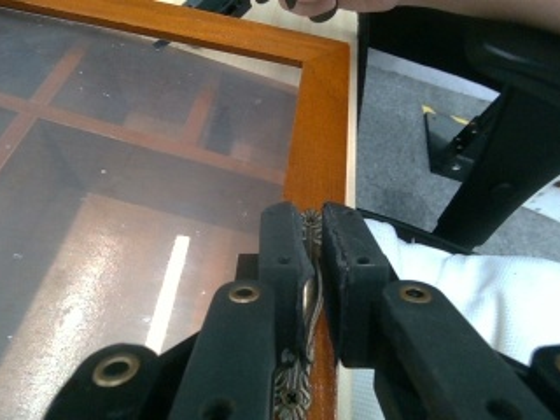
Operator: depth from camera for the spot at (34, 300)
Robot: 14.1 centimeters
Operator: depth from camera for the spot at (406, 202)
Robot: 122.9 centimeters
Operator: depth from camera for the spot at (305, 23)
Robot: 35.7 centimeters
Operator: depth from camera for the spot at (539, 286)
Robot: 27.6 centimeters
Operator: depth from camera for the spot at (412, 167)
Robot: 132.3 centimeters
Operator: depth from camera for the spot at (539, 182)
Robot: 39.1 centimeters
